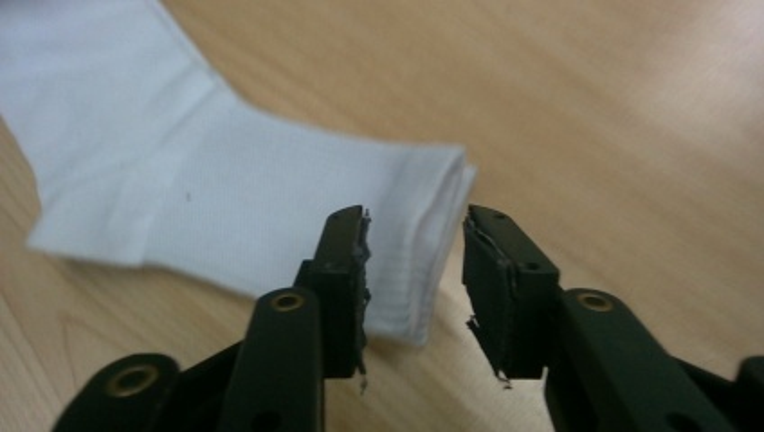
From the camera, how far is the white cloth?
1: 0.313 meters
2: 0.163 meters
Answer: 2
